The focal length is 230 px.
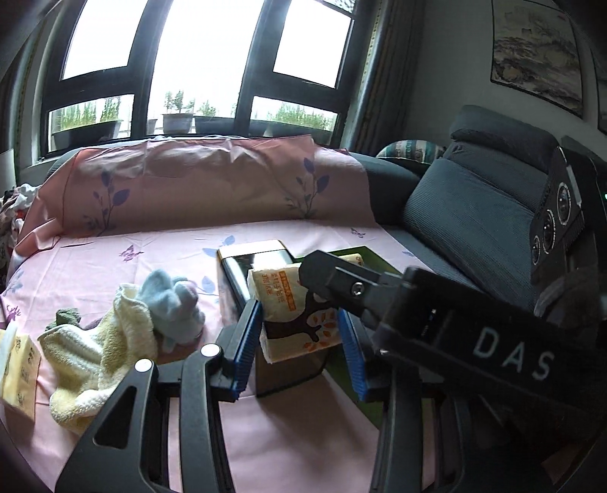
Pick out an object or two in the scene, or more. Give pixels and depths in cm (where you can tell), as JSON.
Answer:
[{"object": "blue plush", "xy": [170, 299], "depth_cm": 21.7}, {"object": "yellow tissue box", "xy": [19, 364]}, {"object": "black box", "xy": [233, 283], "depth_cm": 21.5}, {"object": "small yellow tissue pack", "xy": [292, 314], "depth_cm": 11.7}, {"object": "cream towel", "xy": [95, 352]}]

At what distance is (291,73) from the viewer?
1.036m

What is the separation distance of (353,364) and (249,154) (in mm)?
626

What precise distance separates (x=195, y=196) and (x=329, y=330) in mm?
526

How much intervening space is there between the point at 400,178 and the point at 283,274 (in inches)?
34.23

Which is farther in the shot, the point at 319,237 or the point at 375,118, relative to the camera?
the point at 375,118

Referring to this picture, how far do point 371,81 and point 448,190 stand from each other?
2.542 ft

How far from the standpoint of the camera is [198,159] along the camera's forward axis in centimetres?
52.7

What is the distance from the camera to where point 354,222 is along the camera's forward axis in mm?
736

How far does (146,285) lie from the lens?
22.9 cm

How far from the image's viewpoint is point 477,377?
1.17 inches

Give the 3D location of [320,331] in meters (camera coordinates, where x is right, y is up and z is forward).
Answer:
(0.008, -0.045, 0.120)

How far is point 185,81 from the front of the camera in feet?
2.835

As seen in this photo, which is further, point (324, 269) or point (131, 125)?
point (131, 125)

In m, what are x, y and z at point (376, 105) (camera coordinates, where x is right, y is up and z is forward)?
(0.402, 0.797, 1.082)

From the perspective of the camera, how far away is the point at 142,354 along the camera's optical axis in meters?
0.184

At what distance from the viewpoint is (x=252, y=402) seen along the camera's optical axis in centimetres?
21.3
